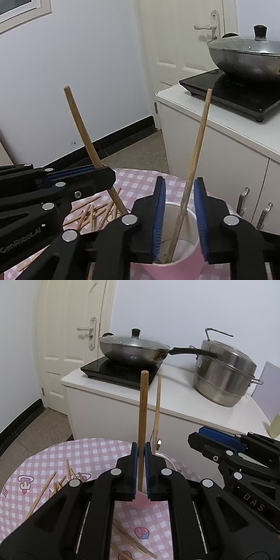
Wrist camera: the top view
**closer to camera: the surface at (118,132) or the pink cup seen at (179,264)? Reply in plain English.**
In this photo, of the surface at (118,132) and the pink cup seen at (179,264), the one closer to the camera is the pink cup seen at (179,264).

**Which is closer to the camera if you compare the surface at (126,40) and the surface at (263,99)? Reply in plain English.**
The nearer to the camera, of the surface at (126,40) and the surface at (263,99), is the surface at (263,99).

**Need to know how much deeper the surface at (30,142) is than the surface at (54,200). Reply in plain English.**
In this image, the surface at (30,142) is behind the surface at (54,200) by roughly 1392 millimeters.

